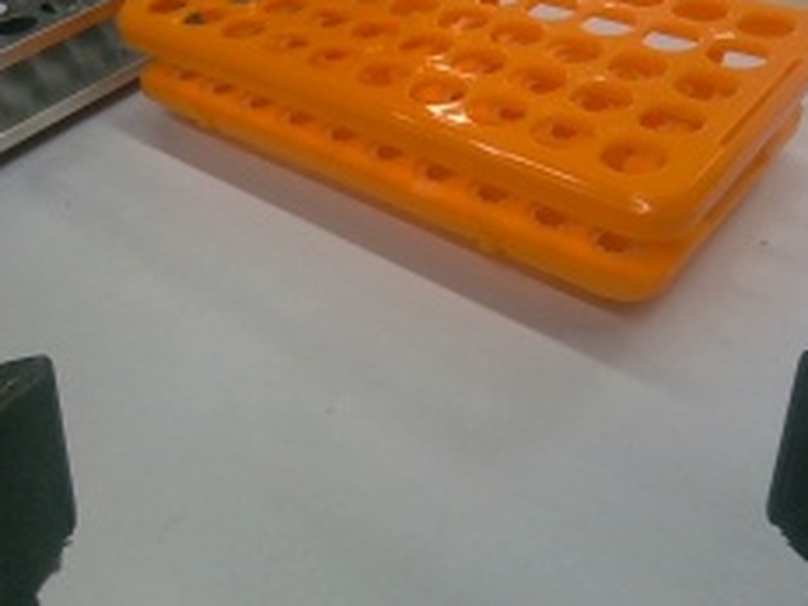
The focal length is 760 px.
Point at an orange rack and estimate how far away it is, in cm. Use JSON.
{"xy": [561, 113], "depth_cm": 22.4}
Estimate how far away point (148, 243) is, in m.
0.282
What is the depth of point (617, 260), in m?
0.223
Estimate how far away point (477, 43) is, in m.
0.255
